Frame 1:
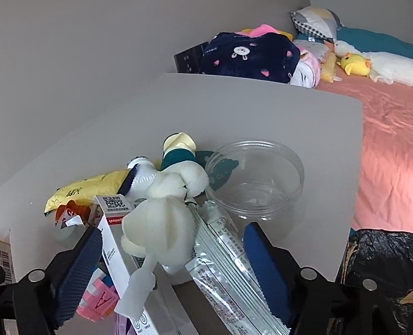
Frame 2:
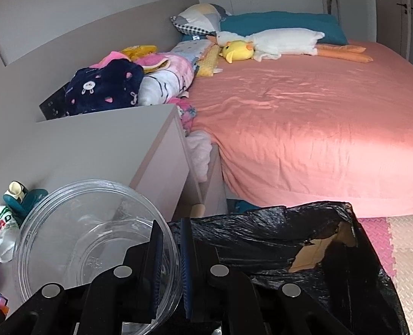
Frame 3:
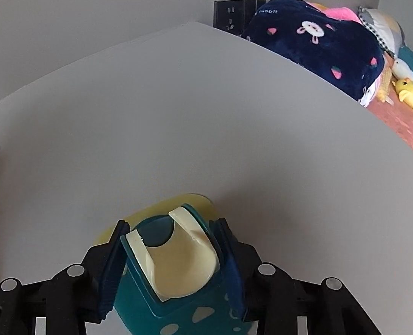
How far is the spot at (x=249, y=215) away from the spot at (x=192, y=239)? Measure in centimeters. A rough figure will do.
approx. 6 centimeters
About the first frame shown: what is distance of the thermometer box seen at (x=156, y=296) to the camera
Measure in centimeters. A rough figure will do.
approx. 13 centimeters
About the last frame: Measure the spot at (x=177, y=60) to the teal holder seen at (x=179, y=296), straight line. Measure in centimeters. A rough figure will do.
approx. 26 centimeters
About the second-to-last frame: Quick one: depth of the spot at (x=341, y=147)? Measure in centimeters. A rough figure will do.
approx. 75 centimeters
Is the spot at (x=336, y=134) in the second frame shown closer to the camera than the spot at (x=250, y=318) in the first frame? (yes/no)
no
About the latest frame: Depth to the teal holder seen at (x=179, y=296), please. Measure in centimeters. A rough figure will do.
approx. 8 centimeters
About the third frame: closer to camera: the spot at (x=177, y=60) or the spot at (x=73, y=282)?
the spot at (x=73, y=282)
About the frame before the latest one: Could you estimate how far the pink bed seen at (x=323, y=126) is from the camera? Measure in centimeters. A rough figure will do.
approx. 79 centimeters
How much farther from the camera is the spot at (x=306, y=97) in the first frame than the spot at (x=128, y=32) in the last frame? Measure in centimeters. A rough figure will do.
9 centimeters
